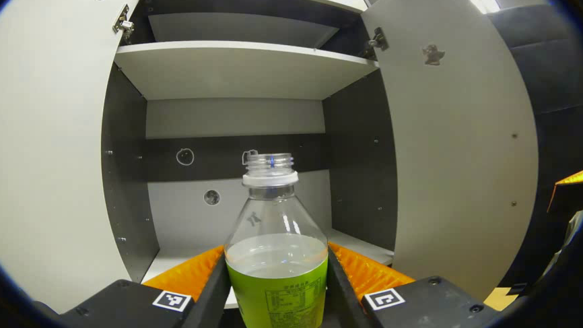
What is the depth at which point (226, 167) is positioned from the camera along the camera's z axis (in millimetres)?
516

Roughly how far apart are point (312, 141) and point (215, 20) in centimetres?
44.4

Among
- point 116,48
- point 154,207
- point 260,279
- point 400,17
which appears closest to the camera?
point 260,279

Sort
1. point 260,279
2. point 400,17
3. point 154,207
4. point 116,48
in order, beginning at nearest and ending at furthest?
point 260,279
point 116,48
point 400,17
point 154,207

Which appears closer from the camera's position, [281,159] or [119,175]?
[281,159]

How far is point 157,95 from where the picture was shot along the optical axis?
0.43 m

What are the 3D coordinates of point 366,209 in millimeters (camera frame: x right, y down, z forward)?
(177, 123, 478)

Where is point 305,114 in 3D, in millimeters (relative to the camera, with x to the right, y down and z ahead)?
(42, -159, 593)

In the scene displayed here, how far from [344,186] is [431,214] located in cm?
28.1

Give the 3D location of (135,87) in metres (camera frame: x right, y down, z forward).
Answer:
(-0.337, -0.181, 0.348)

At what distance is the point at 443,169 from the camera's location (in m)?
0.27

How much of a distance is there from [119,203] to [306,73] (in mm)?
454

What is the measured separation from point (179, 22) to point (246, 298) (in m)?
0.57

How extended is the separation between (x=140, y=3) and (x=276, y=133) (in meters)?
0.49

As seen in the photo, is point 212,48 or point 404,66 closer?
point 212,48

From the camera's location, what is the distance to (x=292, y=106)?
58.0cm

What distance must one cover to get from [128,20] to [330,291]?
466 millimetres

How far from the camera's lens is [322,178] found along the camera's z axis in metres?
0.61

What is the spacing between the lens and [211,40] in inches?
18.03

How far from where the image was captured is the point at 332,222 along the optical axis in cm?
62.4

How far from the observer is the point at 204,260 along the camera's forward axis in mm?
116

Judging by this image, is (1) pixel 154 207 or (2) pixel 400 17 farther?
(1) pixel 154 207

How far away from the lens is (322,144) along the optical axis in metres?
0.61
